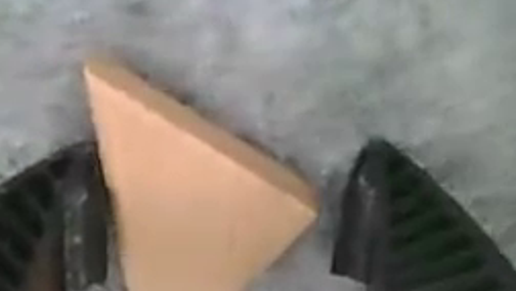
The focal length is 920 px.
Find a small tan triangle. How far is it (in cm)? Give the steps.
Location: (187, 212)
Edges: (115, 224), (307, 185)
Size in pixels = sqrt((307 - 115)^2 + (224 - 185)^2) = 196 px
Real size ≈ 2.5 cm
Distance = focal length * real size / size in pixels = 920 * 2.5 / 196 = 11.7 cm
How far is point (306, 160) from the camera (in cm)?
11.9
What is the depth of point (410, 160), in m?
0.115
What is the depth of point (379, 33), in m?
0.111
